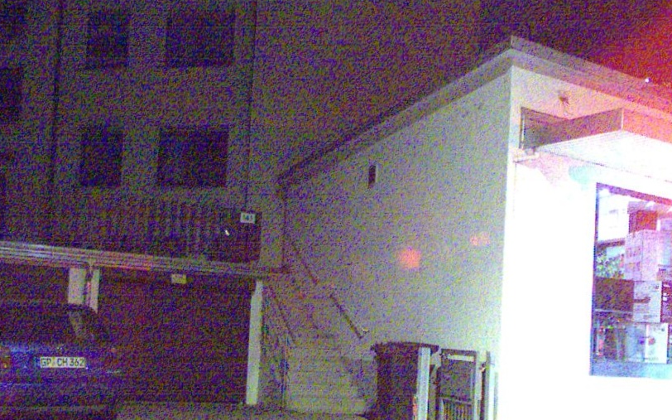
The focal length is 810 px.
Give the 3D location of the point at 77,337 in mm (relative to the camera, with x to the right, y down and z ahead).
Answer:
(-2605, 1221, 7917)

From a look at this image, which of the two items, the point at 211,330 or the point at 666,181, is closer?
the point at 666,181

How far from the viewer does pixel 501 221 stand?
9.39 meters

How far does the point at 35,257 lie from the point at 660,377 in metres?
8.96

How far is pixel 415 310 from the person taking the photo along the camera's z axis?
10.9 metres

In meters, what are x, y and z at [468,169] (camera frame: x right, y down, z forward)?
(1.54, -0.44, 10.03)

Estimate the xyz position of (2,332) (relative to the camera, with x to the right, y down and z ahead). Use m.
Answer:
(-3.25, 1.13, 7.58)

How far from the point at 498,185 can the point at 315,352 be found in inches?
200

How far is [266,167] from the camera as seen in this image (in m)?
17.7

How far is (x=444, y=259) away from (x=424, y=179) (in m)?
1.20

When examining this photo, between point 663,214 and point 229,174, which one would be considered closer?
point 663,214

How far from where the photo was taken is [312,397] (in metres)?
12.0

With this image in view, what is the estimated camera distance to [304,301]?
15046mm

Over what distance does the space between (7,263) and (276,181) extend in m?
6.93

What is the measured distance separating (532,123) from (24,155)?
13.1 meters

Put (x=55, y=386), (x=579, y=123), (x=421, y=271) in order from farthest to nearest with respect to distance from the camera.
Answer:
(x=421, y=271) > (x=579, y=123) > (x=55, y=386)

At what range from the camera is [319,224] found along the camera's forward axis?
1470 centimetres

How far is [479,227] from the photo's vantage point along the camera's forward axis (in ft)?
31.8

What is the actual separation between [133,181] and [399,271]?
9107 mm

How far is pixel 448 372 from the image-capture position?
946 centimetres

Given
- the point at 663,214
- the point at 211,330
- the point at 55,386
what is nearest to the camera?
the point at 55,386

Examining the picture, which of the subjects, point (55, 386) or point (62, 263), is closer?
point (55, 386)

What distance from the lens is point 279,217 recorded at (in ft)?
57.1
